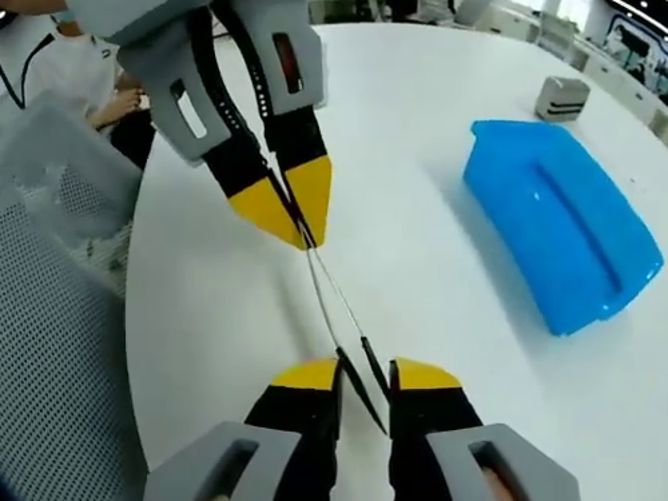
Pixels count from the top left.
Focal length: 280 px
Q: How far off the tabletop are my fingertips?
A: Approx. 1.6 centimetres
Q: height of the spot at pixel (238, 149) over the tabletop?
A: Approx. 8.6 centimetres
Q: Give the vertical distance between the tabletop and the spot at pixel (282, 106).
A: Approx. 9.9 centimetres
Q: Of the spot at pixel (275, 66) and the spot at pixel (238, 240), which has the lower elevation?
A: The spot at pixel (238, 240)
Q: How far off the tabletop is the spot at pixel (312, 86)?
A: Approx. 10.5 centimetres
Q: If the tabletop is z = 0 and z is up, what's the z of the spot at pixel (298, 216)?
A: Approx. 5.1 centimetres
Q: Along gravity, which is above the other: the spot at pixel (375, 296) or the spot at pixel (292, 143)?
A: The spot at pixel (292, 143)
